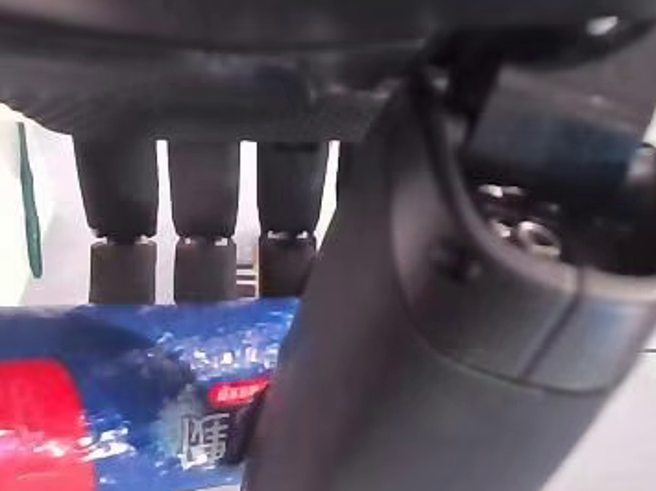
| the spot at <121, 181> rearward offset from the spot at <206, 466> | 3cm |
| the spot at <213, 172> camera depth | 13cm |
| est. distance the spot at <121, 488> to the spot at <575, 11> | 10cm |
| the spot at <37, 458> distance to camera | 8cm |
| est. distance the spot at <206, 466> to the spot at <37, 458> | 3cm |
